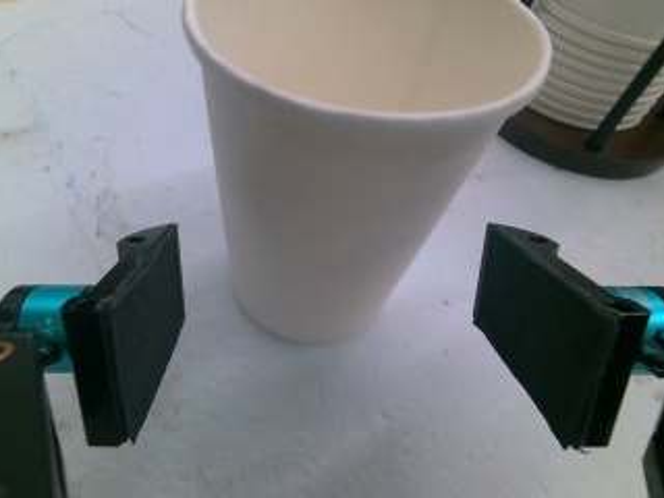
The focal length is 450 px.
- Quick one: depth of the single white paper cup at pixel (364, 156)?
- 79 millimeters
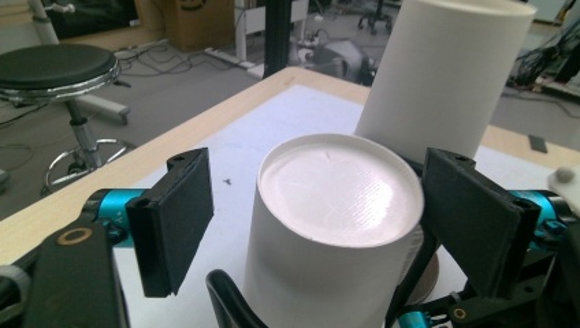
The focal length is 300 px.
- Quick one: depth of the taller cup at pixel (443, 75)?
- 132 millimeters
